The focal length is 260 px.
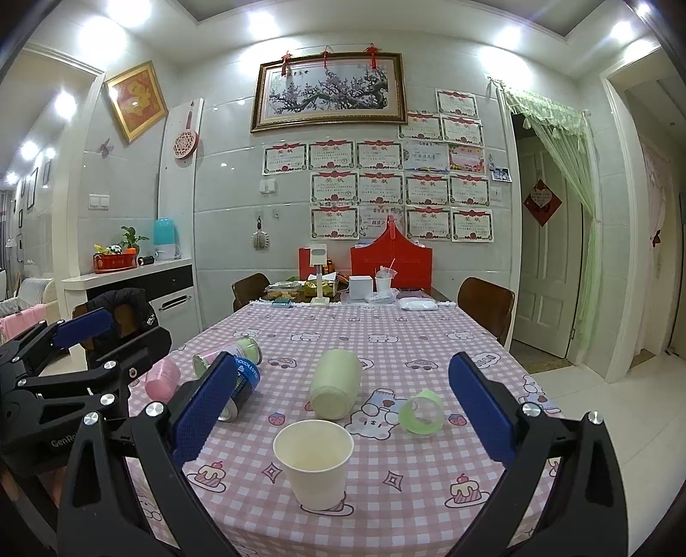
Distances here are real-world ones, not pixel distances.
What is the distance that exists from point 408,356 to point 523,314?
7.184 feet

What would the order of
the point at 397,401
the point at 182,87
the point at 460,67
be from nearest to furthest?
the point at 397,401
the point at 460,67
the point at 182,87

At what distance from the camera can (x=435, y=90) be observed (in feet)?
4.163

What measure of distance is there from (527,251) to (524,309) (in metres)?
0.543

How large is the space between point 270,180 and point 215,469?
1505 mm

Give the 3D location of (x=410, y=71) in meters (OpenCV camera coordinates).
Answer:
(0.433, -1.327, 1.260)

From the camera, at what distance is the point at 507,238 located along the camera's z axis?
1.385 metres

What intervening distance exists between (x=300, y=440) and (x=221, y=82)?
212.0 cm

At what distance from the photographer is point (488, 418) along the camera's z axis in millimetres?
71

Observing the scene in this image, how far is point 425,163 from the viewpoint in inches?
53.78

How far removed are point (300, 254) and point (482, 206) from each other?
109.6cm

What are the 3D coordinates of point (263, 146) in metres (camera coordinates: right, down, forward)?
(-0.483, -0.820, 1.430)

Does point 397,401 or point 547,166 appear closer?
point 397,401

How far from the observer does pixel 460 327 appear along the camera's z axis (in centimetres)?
72.2

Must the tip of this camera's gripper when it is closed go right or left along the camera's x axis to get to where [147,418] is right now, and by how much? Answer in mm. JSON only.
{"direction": "left", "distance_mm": 62}

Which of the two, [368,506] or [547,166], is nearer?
[368,506]

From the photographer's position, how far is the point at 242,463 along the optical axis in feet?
0.829

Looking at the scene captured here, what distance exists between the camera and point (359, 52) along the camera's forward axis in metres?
1.235

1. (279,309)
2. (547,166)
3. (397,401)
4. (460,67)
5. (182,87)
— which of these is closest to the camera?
(397,401)

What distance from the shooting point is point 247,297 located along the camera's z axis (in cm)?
109.3

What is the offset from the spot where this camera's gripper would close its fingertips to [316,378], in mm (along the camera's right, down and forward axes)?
(-40, 111, 249)

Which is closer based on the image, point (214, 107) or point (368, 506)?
point (368, 506)

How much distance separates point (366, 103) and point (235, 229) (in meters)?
1.110

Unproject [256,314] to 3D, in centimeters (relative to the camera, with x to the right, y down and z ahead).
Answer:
(-29.8, 12.0, 88.7)

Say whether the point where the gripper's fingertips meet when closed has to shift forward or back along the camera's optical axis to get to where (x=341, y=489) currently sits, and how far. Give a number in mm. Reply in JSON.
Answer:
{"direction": "forward", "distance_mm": 71}

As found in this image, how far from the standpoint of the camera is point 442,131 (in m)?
1.318

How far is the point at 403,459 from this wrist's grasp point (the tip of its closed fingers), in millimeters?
243
